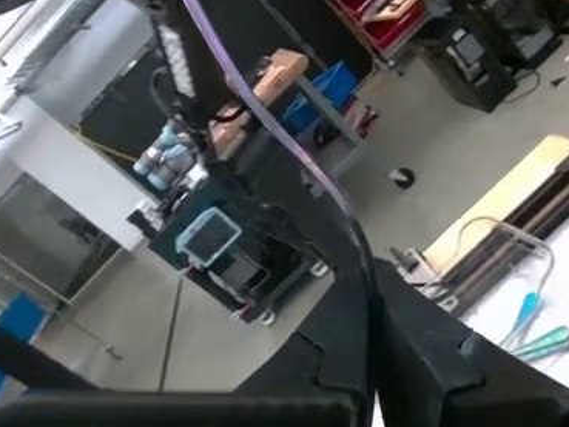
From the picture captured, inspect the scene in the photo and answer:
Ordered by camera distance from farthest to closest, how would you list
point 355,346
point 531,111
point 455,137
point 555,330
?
point 455,137
point 531,111
point 555,330
point 355,346

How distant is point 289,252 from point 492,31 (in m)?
1.744

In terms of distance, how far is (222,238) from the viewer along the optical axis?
2.746 metres

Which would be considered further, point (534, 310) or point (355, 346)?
point (534, 310)

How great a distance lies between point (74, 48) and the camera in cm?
454.0

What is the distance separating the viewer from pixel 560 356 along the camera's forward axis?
0.539 meters

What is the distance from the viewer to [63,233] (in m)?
4.885

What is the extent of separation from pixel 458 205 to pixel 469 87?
0.818m

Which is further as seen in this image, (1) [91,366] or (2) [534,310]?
(1) [91,366]

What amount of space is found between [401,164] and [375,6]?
1074mm

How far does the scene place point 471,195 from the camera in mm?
2361

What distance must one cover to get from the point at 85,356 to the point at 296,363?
551.9 centimetres

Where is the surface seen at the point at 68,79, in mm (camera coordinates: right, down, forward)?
(-1955, -1223, 4612)

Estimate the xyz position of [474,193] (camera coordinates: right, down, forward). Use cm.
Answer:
(91.9, -9.7, 235.0)

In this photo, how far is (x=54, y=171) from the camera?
4786 millimetres

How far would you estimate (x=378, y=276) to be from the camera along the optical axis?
0.099 metres

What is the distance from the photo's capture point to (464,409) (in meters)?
0.054

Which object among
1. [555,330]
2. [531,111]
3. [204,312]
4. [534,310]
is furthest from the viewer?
[204,312]

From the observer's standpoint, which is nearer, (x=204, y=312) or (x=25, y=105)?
(x=204, y=312)

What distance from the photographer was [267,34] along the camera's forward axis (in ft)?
13.418

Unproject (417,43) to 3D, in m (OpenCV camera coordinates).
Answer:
(0.821, -1.047, 3.002)

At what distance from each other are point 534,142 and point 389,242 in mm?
864

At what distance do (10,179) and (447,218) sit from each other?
4037 millimetres
